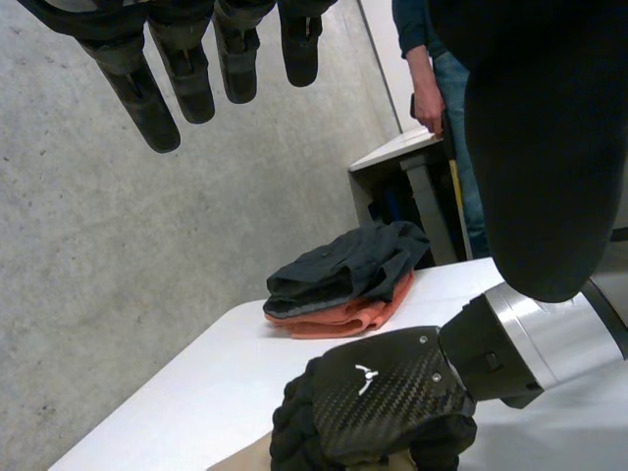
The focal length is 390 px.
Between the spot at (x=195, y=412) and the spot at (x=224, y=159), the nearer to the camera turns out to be the spot at (x=195, y=412).
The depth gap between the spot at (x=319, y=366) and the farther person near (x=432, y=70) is seventy-seven centimetres.
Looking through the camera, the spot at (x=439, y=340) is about twenty-five centimetres away.
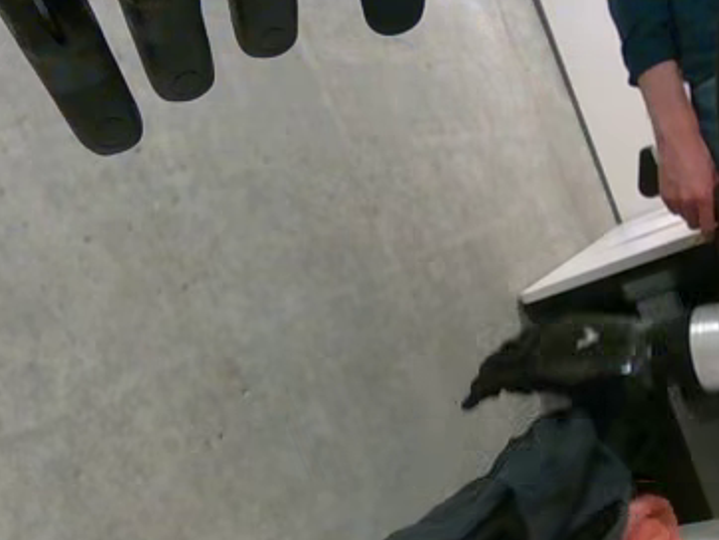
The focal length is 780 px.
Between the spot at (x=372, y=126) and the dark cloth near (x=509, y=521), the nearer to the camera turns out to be the dark cloth near (x=509, y=521).
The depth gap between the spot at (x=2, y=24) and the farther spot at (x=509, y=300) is eighty-five centimetres.
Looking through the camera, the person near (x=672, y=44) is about one hundred four centimetres away.
